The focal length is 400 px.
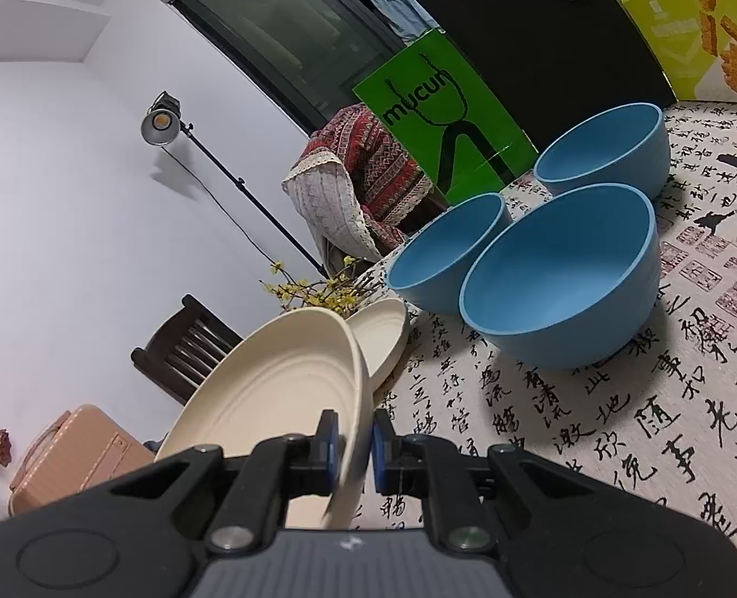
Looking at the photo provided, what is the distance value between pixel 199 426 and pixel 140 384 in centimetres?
98.3

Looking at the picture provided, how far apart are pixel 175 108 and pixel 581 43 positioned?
1797 millimetres

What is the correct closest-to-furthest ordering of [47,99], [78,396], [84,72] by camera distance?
[78,396], [47,99], [84,72]

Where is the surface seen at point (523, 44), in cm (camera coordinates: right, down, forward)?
(23.2, -38.2, 47.8)

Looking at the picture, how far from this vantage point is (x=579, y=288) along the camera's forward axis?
0.974 ft

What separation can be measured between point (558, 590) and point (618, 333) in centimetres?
20.1

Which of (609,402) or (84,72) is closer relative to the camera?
(609,402)

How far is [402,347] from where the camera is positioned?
1.422ft

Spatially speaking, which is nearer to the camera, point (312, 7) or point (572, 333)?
point (572, 333)

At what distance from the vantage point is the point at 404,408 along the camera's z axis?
37.1 centimetres

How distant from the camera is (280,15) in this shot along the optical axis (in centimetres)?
179.8

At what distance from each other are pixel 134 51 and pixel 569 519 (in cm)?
262.2

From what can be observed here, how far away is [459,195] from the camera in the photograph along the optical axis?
2.119ft

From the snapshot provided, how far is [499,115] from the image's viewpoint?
582mm

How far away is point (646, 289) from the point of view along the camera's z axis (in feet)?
0.621

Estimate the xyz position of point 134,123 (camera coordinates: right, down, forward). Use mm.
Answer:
(-1308, -1025, 1846)

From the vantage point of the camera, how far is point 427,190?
3.897 feet

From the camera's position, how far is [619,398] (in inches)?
8.25

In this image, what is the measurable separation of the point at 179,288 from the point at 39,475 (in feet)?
3.374

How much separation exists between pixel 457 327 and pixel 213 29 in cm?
226.7

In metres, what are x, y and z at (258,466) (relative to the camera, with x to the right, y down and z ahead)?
(-0.023, 0.036, 0.078)

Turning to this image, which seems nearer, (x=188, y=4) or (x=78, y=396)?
(x=78, y=396)

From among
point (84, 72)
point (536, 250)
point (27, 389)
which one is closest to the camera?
point (536, 250)
